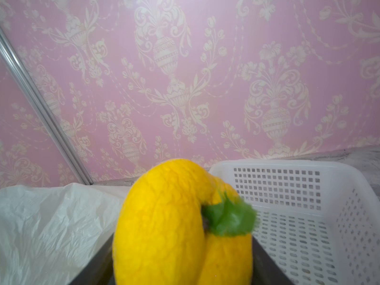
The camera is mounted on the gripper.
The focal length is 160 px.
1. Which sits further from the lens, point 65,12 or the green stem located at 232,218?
point 65,12
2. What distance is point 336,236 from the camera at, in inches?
approximately 11.8 in
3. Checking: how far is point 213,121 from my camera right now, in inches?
approximately 21.5 in
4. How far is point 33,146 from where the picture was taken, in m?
approximately 0.620 m
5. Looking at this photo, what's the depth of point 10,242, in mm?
approximately 169 mm
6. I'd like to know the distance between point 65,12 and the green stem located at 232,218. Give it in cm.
approximately 73.0 cm
